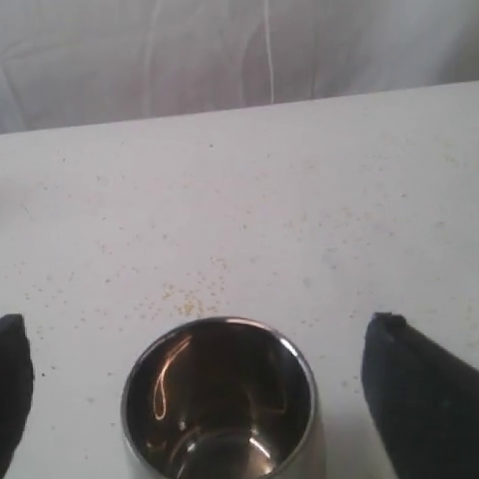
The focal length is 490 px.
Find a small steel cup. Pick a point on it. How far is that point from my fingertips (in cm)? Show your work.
Where the fingertips would meet: pixel (197, 348), depth ≈ 12.0 cm
Small steel cup: pixel (220, 403), depth ≈ 21.1 cm
Forward = object depth - fingertip depth = 21.1 - 12.0 = 9.1 cm
Right of the fingertips ≈ 1.1 cm
Down from the fingertips ≈ 4.8 cm
Straight-line distance = sqrt(forward^2 + right^2 + down^2) = sqrt(9.1^2 + 1.1^2 + 4.8^2) = 10.3 cm
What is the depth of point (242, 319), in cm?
19.5
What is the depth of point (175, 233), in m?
0.374
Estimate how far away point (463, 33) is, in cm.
54.6
